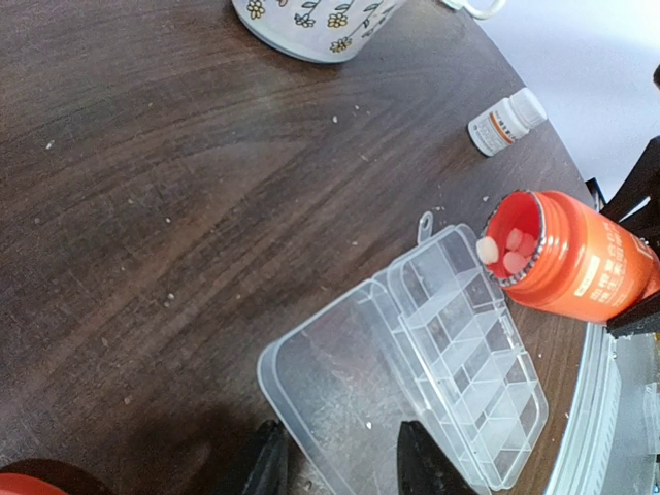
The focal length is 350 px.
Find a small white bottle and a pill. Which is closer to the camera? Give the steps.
Small white bottle: pixel (514, 116), depth ≈ 21.6 cm
Pill: pixel (487, 248), depth ≈ 13.7 cm
Depths: 13.7 < 21.6
Closer: pill
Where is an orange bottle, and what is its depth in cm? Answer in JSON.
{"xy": [590, 268], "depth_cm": 11.3}
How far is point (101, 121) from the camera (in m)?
0.101
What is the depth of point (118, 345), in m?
0.086
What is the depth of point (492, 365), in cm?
16.2
